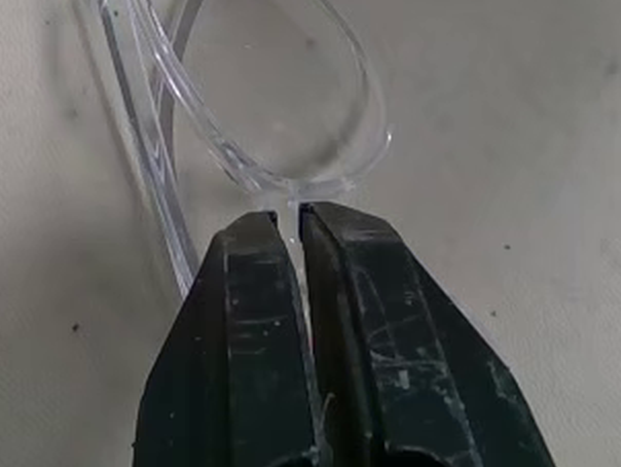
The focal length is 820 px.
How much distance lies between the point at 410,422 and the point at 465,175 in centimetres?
7.7

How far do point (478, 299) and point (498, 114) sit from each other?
3.2 centimetres

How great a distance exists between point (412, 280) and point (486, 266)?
0.190 feet

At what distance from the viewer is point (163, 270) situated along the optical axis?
12.0 cm

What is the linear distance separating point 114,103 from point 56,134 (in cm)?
1.0

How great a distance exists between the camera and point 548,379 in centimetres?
13.2

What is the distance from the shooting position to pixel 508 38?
145 millimetres

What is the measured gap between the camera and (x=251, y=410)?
0.066m

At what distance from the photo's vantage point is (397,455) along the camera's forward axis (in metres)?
0.065

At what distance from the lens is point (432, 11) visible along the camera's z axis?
0.143 meters

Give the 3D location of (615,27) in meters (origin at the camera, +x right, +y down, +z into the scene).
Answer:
(0.055, -0.038, 0.151)

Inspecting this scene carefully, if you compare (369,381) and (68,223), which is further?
(68,223)

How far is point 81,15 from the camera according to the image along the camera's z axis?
0.407ft

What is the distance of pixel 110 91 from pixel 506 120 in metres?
0.067

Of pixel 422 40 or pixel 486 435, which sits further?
pixel 422 40

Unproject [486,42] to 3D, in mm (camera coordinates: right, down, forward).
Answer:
(31, -34, 144)

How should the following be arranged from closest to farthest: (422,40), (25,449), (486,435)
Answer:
(486,435), (25,449), (422,40)

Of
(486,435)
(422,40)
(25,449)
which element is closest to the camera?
(486,435)

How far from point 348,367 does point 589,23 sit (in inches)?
4.08

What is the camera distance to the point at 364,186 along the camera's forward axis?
0.435 ft

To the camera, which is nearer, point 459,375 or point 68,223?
point 459,375

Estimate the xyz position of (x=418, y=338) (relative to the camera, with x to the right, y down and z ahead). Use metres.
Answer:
(0.009, 0.009, 0.073)

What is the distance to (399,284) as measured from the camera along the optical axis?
0.258 ft
